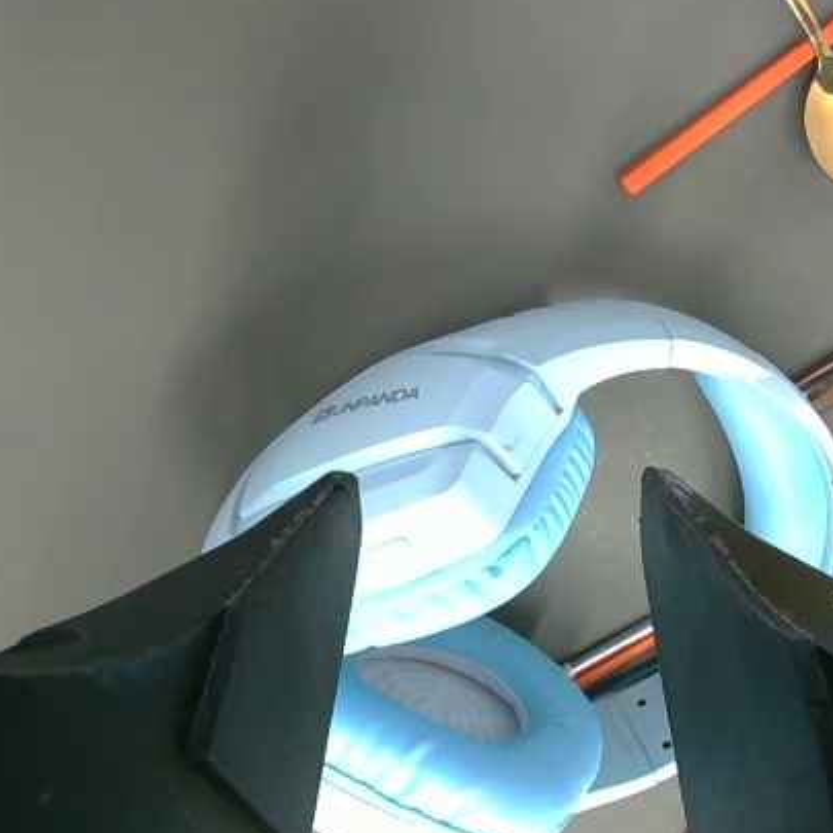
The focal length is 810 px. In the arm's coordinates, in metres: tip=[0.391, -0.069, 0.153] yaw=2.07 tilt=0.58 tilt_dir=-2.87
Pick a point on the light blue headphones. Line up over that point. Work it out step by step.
Light blue headphones: pixel (465, 751)
Spot straight below the gripper: (461, 375)
Gap right in the image ≈ -0.002 m
Gap up in the image ≈ -0.113 m
Image right, in the arm's axes = (cos(yaw), sin(yaw)) = (cos(2.07), sin(2.07)) = (-0.479, 0.878)
Image up, in the arm's axes = (-sin(yaw), cos(yaw)) = (-0.878, -0.479)
Move = gap right × image right + gap up × image up = -0.002 × (-0.479, 0.878) + (-0.113) × (-0.878, -0.479) = (0.100, 0.052) m
Goal = tip + move = (0.391, -0.069) + (0.100, 0.052) = (0.491, -0.017) m
Length of the move = √(0.100² + 0.052²) = 0.113 m
Already lined up (within 0.02 m)? 0.113 ≥ 0.02, so no
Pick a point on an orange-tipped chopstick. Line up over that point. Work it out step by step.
Orange-tipped chopstick: pixel (780, 73)
Spot straight below the gripper: (461, 375)
Gap right in the image ≈ 0.108 m
Gap up in the image ≈ 0.080 m
Image right, in the arm's axes = (cos(yaw), sin(yaw)) = (cos(2.07), sin(2.07)) = (-0.479, 0.878)
Image up, in the arm's axes = (-sin(yaw), cos(yaw)) = (-0.878, -0.479)
Move = gap right × image right + gap up × image up = 0.108 × (-0.479, 0.878) + 0.080 × (-0.878, -0.479) = (-0.122, 0.057) m
Goal = tip + move = (0.391, -0.069) + (-0.122, 0.057) = (0.269, -0.012) m
Length of the move = √((-0.122)² + 0.057²) = 0.135 m
Already lined up (within 0.02 m)? 0.135 ≥ 0.02, so no
